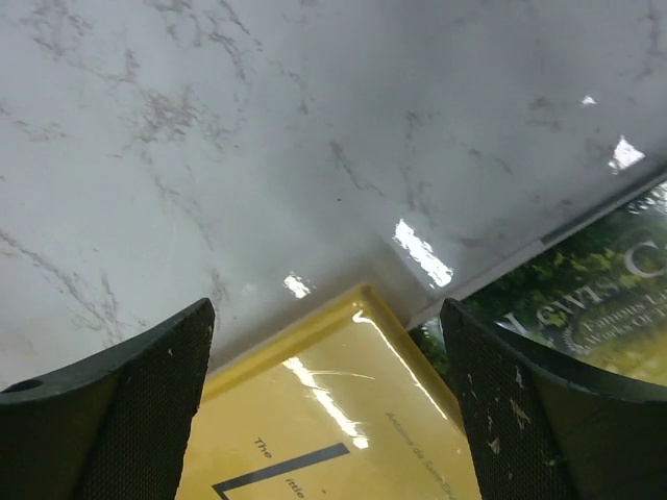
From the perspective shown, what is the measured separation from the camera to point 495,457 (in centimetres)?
10.3

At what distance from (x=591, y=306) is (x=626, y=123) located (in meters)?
0.056

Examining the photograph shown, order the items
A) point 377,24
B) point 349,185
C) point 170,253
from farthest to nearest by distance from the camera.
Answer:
point 170,253 > point 349,185 > point 377,24

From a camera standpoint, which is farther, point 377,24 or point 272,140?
point 272,140

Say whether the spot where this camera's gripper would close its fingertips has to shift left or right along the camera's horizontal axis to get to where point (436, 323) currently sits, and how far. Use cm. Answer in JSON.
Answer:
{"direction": "right", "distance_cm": 4.4}

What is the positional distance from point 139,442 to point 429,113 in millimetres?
128

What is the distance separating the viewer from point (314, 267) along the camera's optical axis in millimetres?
185

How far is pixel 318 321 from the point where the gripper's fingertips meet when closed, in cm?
1.6

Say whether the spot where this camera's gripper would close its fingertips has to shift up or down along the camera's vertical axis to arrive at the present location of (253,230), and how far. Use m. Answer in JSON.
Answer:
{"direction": "up", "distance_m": 0.030}

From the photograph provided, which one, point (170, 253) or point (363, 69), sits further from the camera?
point (170, 253)

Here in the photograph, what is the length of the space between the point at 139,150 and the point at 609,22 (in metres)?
0.192

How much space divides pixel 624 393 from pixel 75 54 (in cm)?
23.9

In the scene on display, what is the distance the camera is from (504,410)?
0.317 feet

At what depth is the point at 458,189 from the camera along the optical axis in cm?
14.5

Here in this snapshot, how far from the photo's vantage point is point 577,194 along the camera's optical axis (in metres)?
0.130

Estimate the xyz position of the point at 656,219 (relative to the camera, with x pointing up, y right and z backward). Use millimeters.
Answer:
(9, 91, -113)

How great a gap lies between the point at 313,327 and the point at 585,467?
0.360 feet

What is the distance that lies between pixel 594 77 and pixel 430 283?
0.286 feet

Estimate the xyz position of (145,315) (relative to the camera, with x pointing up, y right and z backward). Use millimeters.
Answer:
(-40, -116, -252)

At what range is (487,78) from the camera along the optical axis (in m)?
0.127

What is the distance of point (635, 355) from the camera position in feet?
0.423

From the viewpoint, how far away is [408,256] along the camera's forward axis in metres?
0.163

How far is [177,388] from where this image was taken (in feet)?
0.371

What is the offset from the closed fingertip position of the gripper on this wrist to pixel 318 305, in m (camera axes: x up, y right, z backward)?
(-0.005, -0.004, -0.043)

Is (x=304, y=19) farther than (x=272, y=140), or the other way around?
(x=272, y=140)

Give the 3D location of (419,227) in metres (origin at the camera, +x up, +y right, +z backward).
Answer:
(0.009, 0.034, -0.156)

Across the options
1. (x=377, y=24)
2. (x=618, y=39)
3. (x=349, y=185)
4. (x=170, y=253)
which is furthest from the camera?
(x=170, y=253)
